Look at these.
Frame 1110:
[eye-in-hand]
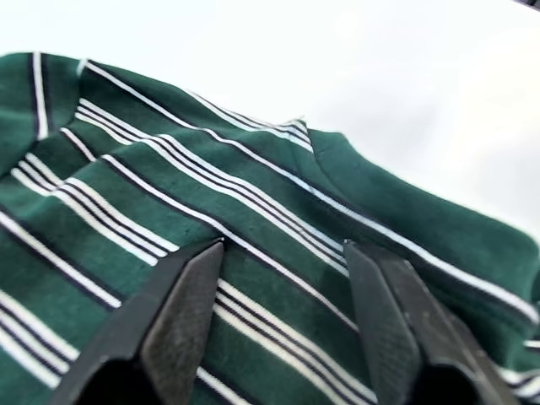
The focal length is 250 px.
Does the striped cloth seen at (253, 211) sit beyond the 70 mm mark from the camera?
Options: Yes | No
Yes
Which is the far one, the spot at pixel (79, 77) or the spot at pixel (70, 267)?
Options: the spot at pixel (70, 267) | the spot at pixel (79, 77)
the spot at pixel (79, 77)
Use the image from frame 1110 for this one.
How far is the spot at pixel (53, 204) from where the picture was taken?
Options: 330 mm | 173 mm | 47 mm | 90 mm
90 mm
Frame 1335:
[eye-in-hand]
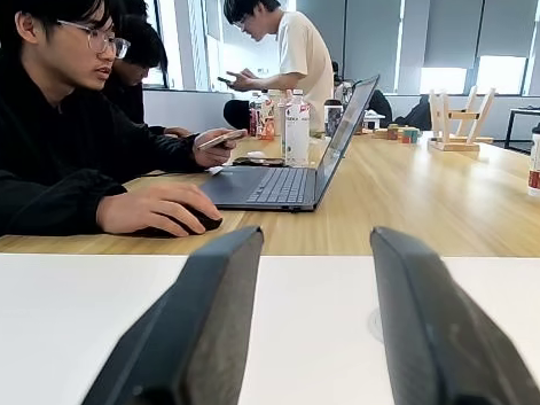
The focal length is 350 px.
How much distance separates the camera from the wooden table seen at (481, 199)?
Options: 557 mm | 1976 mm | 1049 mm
557 mm
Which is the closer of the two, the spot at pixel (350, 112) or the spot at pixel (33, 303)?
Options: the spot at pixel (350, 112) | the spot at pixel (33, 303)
the spot at pixel (33, 303)
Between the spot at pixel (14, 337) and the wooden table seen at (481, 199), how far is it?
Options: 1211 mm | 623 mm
623 mm
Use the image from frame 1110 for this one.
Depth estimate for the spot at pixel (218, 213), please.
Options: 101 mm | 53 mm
101 mm
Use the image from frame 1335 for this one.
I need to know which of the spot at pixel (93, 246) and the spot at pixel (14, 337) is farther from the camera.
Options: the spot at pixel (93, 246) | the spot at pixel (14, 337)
the spot at pixel (93, 246)
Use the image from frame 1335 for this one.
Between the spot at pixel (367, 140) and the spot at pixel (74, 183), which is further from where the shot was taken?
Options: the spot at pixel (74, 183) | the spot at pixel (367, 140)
the spot at pixel (367, 140)
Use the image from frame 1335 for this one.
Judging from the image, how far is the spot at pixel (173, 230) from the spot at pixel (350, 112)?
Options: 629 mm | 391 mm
391 mm
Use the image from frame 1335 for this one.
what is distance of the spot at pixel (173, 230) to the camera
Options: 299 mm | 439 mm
439 mm
